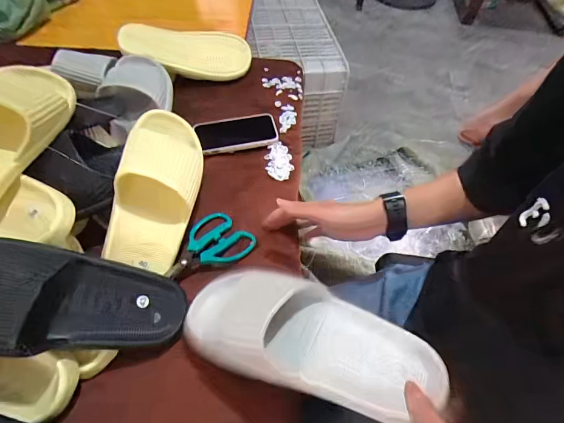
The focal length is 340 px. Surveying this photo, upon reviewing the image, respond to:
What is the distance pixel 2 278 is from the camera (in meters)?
0.349

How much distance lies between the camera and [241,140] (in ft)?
1.991

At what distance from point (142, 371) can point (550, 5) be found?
9.348ft

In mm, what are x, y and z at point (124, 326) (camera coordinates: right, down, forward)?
(-179, 131, 390)

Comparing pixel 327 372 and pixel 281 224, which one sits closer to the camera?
pixel 327 372

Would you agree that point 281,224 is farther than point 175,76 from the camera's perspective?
No

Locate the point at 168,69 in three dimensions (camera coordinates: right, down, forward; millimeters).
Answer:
(-223, -279, 672)

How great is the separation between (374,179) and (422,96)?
0.737 meters

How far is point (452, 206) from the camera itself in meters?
0.407

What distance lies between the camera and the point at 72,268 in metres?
0.368

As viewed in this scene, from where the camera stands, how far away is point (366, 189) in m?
1.000

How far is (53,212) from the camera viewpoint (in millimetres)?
402

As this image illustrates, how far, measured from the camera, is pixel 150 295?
1.347ft

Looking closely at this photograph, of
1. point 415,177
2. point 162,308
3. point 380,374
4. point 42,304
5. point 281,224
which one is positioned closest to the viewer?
point 380,374

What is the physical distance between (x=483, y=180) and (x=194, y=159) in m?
0.368

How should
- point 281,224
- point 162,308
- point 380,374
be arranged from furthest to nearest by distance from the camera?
point 281,224
point 162,308
point 380,374

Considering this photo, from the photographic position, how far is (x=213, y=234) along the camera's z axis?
0.497 metres

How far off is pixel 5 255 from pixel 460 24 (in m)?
2.564

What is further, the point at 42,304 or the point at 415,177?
the point at 415,177

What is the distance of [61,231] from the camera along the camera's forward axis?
16.06 inches

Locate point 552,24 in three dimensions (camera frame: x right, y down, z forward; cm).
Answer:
(159.5, -110.3, 202.0)

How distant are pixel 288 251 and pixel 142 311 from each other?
0.685 feet

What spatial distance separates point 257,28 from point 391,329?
95.3 centimetres
